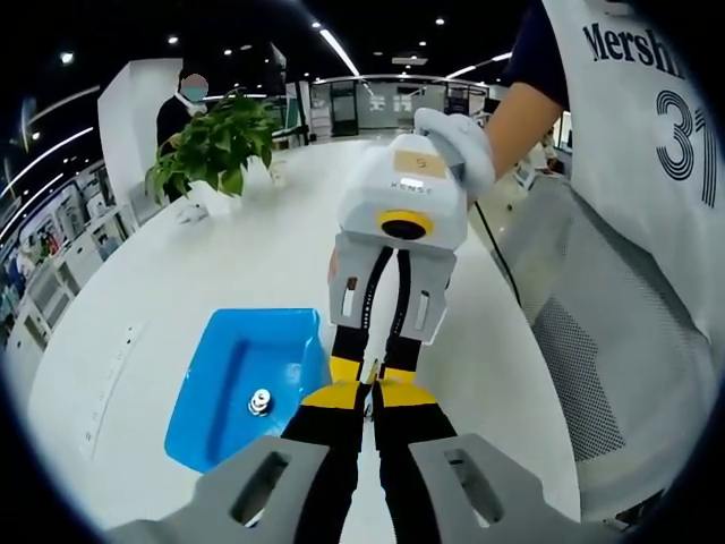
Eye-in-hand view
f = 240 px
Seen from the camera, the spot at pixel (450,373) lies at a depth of 21.2 cm.
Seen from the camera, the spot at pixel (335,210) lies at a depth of 52.6 cm.
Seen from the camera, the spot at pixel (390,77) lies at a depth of 450.4 cm.
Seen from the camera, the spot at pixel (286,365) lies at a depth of 22.6 cm.
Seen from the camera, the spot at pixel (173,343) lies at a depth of 24.1 cm.
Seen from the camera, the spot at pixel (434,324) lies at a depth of 15.4 cm.
